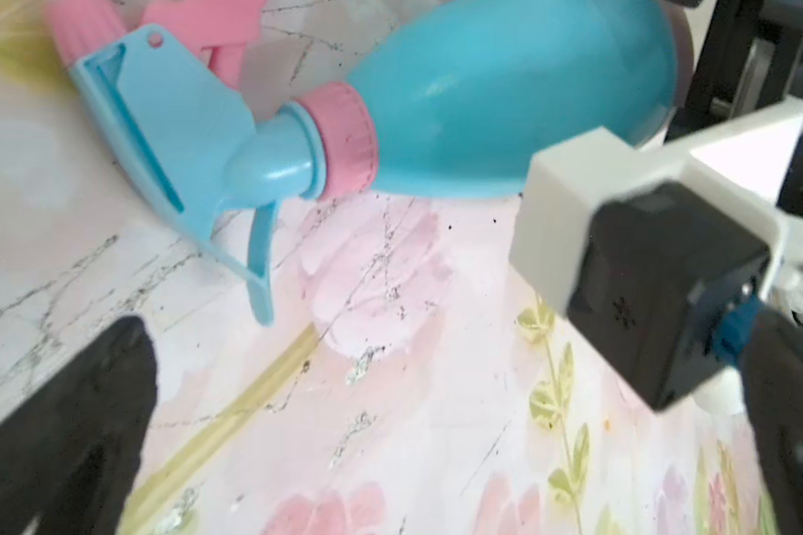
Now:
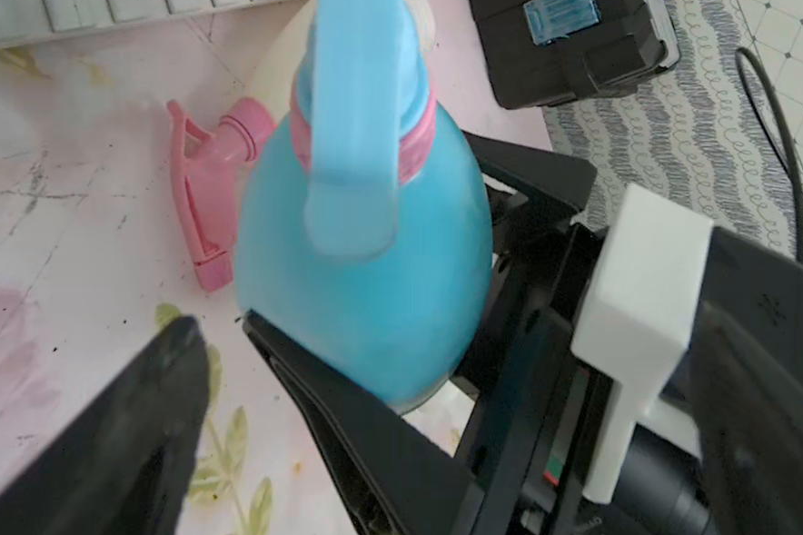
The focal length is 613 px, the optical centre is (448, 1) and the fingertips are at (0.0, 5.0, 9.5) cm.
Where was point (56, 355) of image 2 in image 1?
[450, 234]
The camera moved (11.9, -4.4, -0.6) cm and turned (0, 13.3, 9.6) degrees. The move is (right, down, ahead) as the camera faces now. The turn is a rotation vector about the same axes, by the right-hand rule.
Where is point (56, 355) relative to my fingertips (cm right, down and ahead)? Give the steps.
Match in image 1: (450, 234)
Lens distortion: small
Corrected for the turn = (450, 234) rotated by (0, -13.3, -9.6) degrees = (346, 247)
Disparity in x = 346 - 56 = 290 px
Pixels from centre = 346 - 448 = -102 px
Depth = (focal length × move right - pixels from centre × move ahead) / disparity = (613 × 11.9 - (-102) × (-0.6)) / 290 = (7294.7 - 61.2) / 290 = 7233.5 / 290 = 24.9 cm
Right of the camera ≈ -15.9 cm
Down from the camera ≈ 13.5 cm
Offset = (right, down, depth) - fingertips = (-15.9, 13.5, 24.9) - (0.0, 5.0, 9.5) = (-15.9, 8.5, 15.4) cm
Between the fingers? no
